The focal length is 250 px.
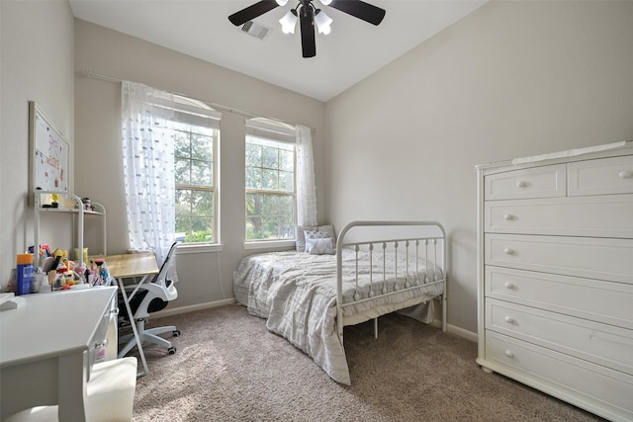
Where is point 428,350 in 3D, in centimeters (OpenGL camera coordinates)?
(87, -108, -196)

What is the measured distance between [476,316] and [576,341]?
2.68 ft

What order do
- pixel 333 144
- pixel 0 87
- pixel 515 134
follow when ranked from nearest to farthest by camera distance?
1. pixel 0 87
2. pixel 515 134
3. pixel 333 144

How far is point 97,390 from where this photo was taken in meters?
0.84

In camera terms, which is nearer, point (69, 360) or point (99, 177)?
point (69, 360)

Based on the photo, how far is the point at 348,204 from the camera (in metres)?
3.50

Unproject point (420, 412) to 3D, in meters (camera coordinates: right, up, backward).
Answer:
(0.55, -1.07, -1.35)

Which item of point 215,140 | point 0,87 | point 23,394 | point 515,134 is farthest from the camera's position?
point 215,140

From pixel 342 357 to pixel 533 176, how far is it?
157 cm

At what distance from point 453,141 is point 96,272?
9.38 ft

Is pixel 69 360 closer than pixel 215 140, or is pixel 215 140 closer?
pixel 69 360

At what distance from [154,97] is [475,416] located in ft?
11.6

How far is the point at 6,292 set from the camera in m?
1.08

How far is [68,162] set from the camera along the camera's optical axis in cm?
204

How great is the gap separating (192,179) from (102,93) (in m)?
1.08

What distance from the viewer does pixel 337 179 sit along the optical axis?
3678 mm

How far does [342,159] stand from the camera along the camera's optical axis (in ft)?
11.8

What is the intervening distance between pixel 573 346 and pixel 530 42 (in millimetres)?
2027

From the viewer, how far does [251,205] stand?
3295 millimetres

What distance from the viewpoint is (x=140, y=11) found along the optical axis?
7.27 feet

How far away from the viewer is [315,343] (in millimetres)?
1735

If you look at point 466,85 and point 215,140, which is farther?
point 215,140

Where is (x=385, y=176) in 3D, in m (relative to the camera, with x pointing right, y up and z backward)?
(0.80, 0.40, -2.95)
